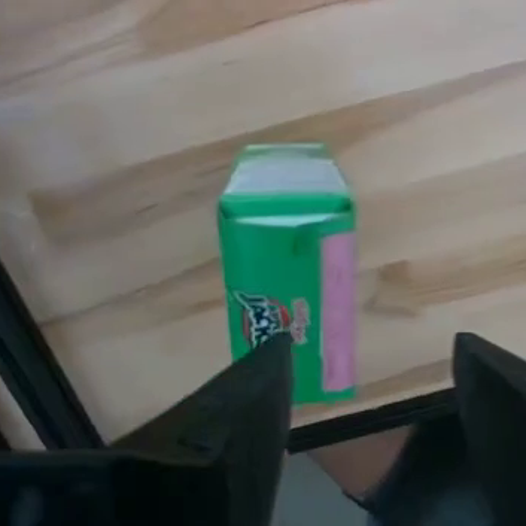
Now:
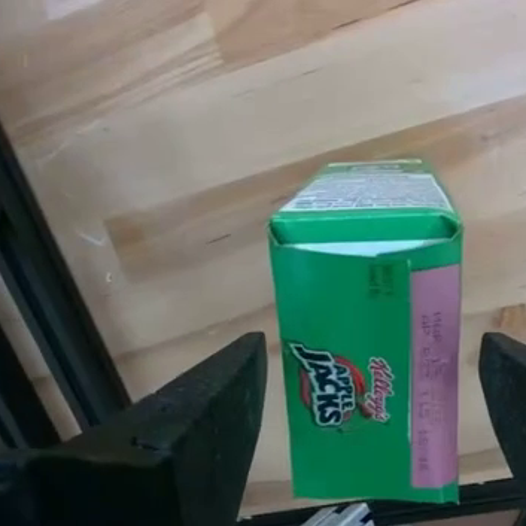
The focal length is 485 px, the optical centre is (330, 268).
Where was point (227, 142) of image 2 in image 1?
[149, 123]
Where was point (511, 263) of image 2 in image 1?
[396, 227]
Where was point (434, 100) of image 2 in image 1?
[333, 93]
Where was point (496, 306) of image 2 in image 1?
[385, 262]
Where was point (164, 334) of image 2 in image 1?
[92, 299]
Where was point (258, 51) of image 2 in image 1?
[177, 41]
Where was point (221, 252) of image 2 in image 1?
[146, 223]
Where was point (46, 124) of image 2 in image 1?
out of view
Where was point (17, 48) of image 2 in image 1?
out of view
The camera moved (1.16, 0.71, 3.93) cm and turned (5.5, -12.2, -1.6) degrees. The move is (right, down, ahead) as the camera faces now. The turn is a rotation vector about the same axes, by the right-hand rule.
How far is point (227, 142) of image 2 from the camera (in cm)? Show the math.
Match in image 1: (149, 123)
Lens distortion: small
Without the rotation = (149, 123) rotated by (-5.5, 12.2, 1.6) degrees = (265, 175)
Disparity in x = 265 - 227 = 38 px
Pixels from centre = 265 - 330 = -65 px
Depth = (focal length * move right - pixels from centre * move ahead) / disparity = (485 * 1.16 - (-65) * 3.93) / 38 = (562.6 - (-255.45)) / 38 = 818.05 / 38 = 21.5 cm
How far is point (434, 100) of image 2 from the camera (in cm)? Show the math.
Match in image 1: (333, 93)
Lens distortion: small
Without the rotation = (333, 93) rotated by (-5.5, 12.2, 1.6) degrees = (441, 142)
Disparity in y = 142 - 100 = 42 px
Pixels from centre = 142 - 268 = -126 px
Depth = (focal length * move down - pixels from centre * move ahead) / disparity = (485 * 0.71 - (-126) * 3.93) / 42 = (344.35 - (-495.18)) / 42 = 839.53 / 42 = 20.0 cm
